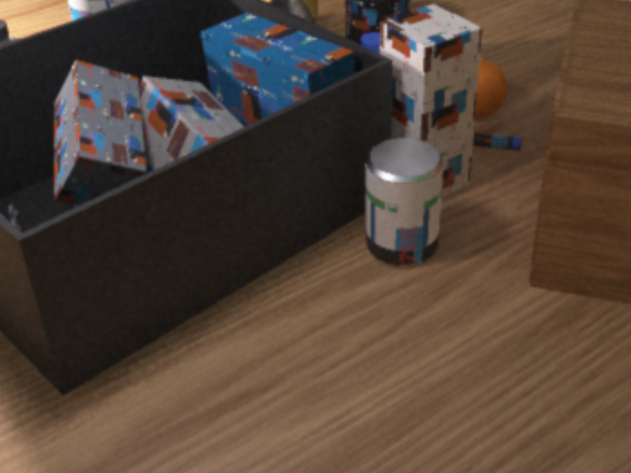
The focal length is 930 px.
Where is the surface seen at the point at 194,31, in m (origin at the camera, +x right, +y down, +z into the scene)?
(-0.143, -0.243, 1.107)

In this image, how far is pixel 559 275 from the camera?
87.8cm

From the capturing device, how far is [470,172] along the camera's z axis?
105.1cm

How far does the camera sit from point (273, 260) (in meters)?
0.928

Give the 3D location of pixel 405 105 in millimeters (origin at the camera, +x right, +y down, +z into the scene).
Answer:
(93, -134, 945)

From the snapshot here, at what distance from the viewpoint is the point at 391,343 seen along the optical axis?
2.775 ft

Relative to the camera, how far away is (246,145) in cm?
82.6

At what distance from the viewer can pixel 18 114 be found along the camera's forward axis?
1.001 meters

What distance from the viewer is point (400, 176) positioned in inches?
33.86

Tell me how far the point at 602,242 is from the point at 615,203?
0.153 feet

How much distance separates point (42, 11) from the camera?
55.55 inches

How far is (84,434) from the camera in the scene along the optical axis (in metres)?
0.782

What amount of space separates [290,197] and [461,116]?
208mm

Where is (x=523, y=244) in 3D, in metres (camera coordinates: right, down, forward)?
(0.214, 0.009, 0.948)
